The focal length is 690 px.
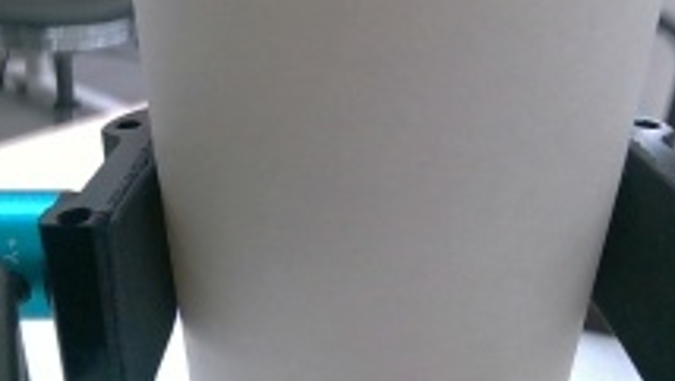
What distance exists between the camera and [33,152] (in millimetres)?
376

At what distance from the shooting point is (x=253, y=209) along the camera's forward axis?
73 millimetres

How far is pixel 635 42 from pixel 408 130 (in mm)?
28

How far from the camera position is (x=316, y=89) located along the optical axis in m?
0.064

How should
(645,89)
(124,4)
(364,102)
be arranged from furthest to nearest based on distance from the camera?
(124,4), (645,89), (364,102)

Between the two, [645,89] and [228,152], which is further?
[645,89]

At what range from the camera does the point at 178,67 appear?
0.231 ft

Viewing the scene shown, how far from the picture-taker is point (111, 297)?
0.076m

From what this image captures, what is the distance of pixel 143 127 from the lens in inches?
3.88

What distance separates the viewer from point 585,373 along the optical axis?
0.865 feet

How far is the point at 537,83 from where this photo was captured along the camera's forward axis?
0.066m

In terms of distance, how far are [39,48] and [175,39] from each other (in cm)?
101.4

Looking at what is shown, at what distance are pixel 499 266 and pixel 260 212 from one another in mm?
26

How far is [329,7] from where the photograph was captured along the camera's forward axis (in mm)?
60

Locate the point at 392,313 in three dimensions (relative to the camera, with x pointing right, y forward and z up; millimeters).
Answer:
(6, 75, -13)

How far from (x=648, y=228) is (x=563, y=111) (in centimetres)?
2.7

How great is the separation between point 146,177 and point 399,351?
0.121 ft

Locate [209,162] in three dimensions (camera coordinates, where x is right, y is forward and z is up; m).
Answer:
(-0.014, 0.073, 0.003)

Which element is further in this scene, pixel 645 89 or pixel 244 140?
pixel 645 89

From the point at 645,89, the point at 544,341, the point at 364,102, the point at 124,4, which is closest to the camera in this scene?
the point at 364,102

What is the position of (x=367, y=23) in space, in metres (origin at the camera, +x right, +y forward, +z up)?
(0.003, 0.060, 0.015)
